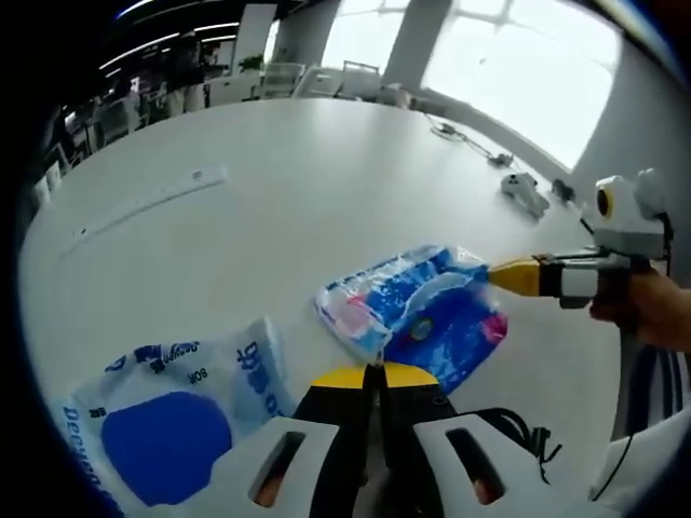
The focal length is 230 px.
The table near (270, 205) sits 21 cm from the camera.
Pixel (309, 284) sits 16 cm from the camera.
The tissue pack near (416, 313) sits 14 cm from the camera.
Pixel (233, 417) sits 8 cm from the camera.
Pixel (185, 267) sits 14 cm from the camera.
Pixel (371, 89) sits 163 cm from the camera.
